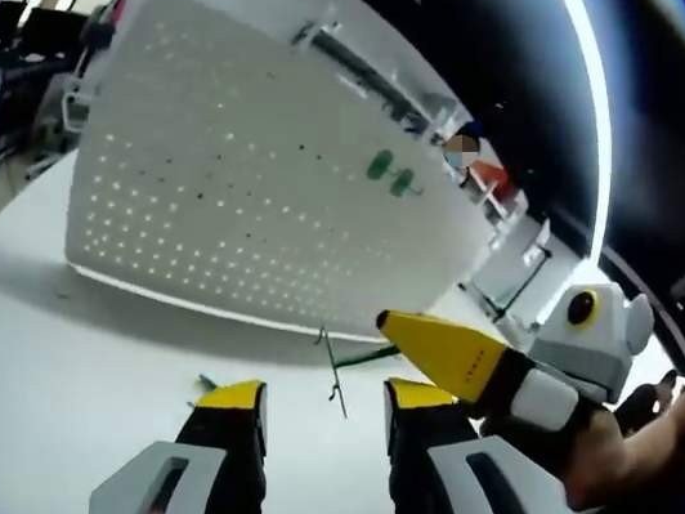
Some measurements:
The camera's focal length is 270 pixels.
Operator: Camera-to-pixel <296, 289> range in m? A rough figure will do. Return JSON.
Robot: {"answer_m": 0.42}
Operator: Does pixel <178, 393> or pixel <375, 197> sit farther from the camera? Return JSON.
Robot: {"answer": "pixel <375, 197>"}
Operator: Range to pixel <417, 63> in m? A rough figure will do. Return JSON.
Robot: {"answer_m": 2.55}
